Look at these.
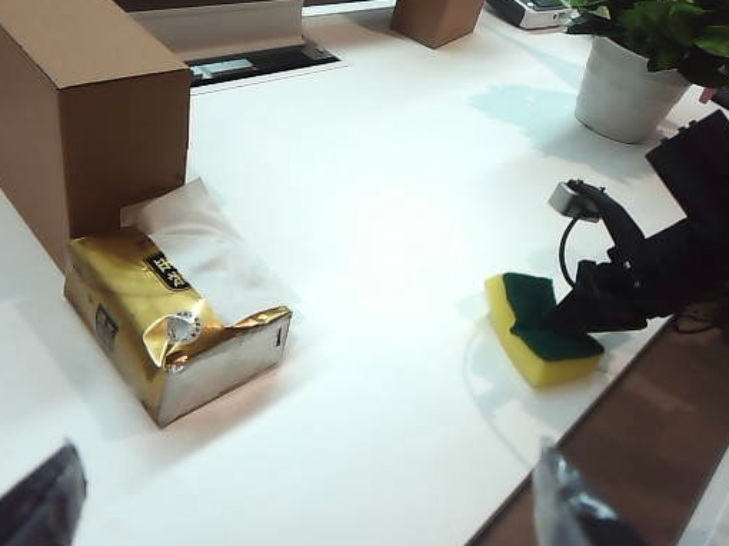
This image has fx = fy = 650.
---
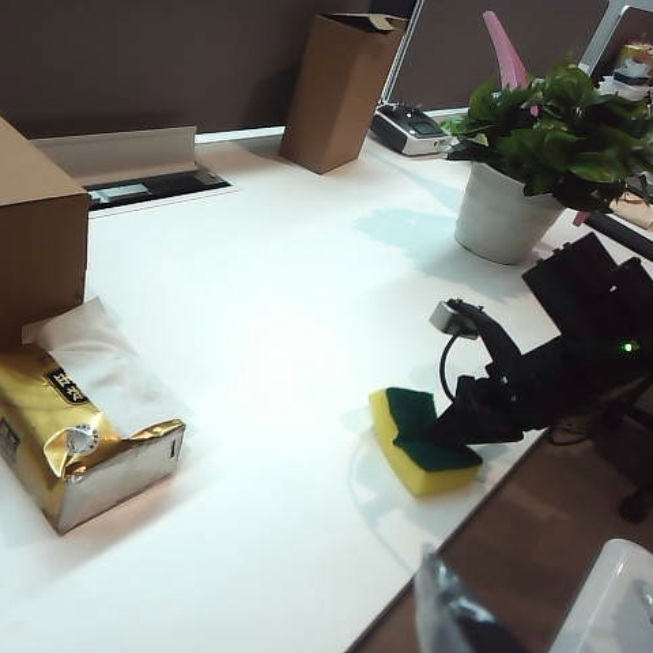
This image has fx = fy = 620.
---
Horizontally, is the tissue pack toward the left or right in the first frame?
Left.

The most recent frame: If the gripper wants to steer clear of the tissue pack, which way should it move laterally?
Right.

